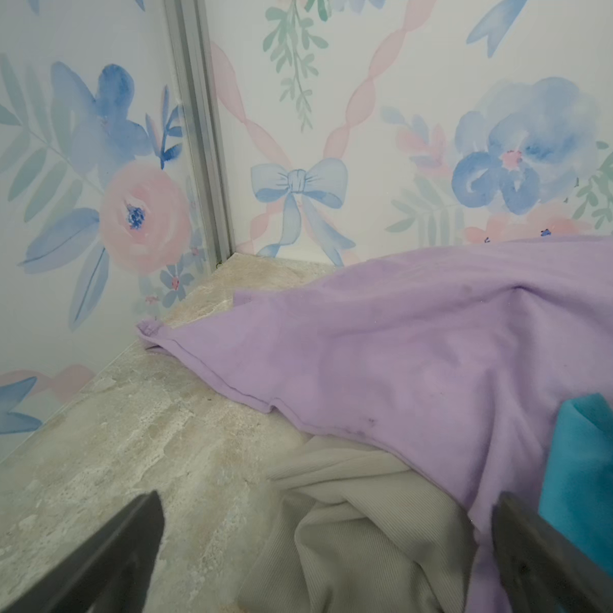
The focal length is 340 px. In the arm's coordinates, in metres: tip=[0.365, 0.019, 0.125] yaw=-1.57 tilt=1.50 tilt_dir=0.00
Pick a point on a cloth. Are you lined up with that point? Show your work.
Cloth: at (369, 545)
Where the gripper would land, going straight down: below the picture
Offset right in the picture ≈ 0.023 m
Offset up in the picture ≈ 0.035 m
Picture right, in the arm's axes = (cos(yaw), sin(yaw)) = (cos(-1.57), sin(-1.57)) = (0.001, -1.000)
Picture up, in the arm's axes = (-sin(yaw), cos(yaw)) = (1.000, 0.001)
Move = offset right × picture right + offset up × picture up = 0.023 × (0.001, -1.000) + 0.035 × (1.000, 0.001) = (0.035, -0.023) m
Goal = tip + move = (0.365, 0.019) + (0.035, -0.023) = (0.400, -0.004) m
Length of the move = √(0.035² + (-0.023)²) = 0.042 m
Lined up (within 0.02 m)? 0.042 ≥ 0.02, so no
